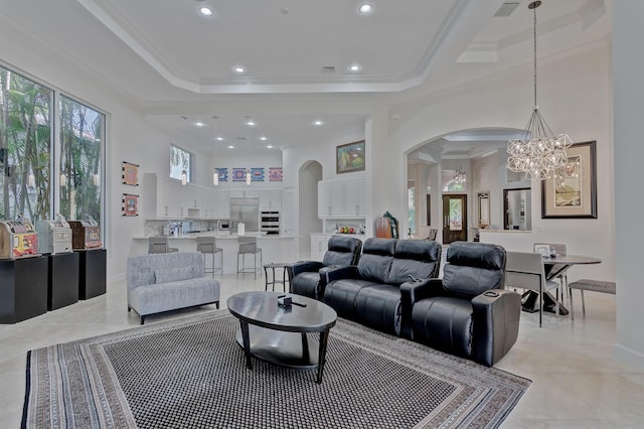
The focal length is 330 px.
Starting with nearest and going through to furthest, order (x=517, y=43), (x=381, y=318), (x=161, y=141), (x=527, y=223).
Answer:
(x=381, y=318)
(x=517, y=43)
(x=161, y=141)
(x=527, y=223)

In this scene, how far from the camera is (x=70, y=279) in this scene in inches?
191

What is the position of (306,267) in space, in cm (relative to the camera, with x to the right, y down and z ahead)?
(-23, 79, 486)

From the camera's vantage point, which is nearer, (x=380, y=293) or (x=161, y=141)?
(x=380, y=293)

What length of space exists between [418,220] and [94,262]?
1056cm

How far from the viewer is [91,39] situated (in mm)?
4555

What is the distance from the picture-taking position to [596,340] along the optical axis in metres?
3.39

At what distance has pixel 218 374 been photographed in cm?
265

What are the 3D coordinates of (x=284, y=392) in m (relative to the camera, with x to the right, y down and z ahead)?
(-0.27, 1.29, 2.38)

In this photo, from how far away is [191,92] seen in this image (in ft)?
20.9

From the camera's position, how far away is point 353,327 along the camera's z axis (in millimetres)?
3758

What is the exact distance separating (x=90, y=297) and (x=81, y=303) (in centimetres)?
29

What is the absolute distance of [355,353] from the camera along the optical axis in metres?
3.05

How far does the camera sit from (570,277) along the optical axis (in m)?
5.42

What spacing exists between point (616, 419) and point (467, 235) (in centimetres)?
1156

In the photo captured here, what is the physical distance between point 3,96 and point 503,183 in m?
12.1

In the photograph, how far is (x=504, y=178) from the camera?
1070 centimetres

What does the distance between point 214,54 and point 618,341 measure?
628cm

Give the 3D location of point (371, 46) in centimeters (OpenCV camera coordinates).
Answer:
(78, -263, 513)

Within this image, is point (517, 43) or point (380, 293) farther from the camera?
point (517, 43)

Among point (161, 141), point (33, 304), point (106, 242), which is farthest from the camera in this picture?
point (161, 141)

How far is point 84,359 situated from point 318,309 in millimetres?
2147

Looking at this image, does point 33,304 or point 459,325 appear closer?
point 459,325
